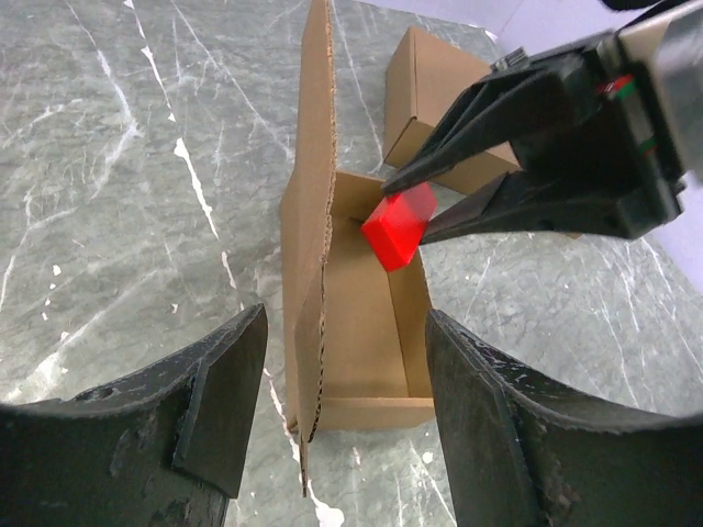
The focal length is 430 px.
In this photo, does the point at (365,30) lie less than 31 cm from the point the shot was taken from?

no

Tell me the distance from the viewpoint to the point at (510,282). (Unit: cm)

42.3 cm

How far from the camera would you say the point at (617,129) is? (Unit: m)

0.163 m

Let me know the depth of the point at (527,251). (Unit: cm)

46.2 cm

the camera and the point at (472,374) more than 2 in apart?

yes

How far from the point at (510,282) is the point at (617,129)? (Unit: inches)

10.8 in

